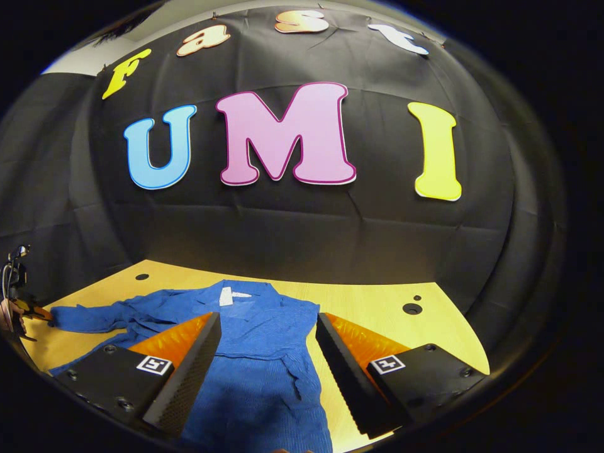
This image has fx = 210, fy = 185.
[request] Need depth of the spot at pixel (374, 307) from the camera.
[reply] 17.7 in
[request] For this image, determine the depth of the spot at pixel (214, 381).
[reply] 7.7 in
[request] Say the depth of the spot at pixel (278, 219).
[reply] 21.1 in
